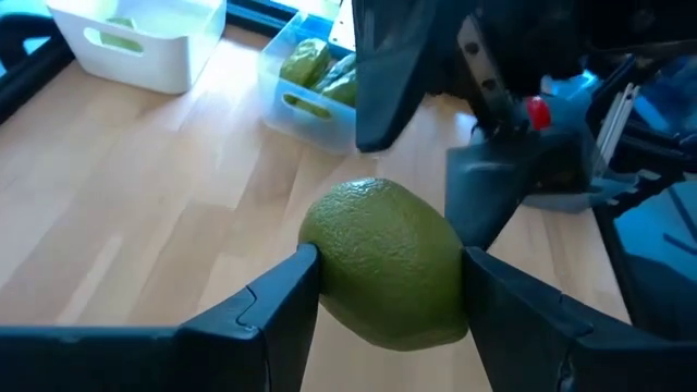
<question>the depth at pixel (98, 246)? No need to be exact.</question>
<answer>12 in</answer>
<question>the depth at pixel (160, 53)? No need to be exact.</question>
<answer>15 in</answer>
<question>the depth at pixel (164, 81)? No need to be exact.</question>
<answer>16 in</answer>
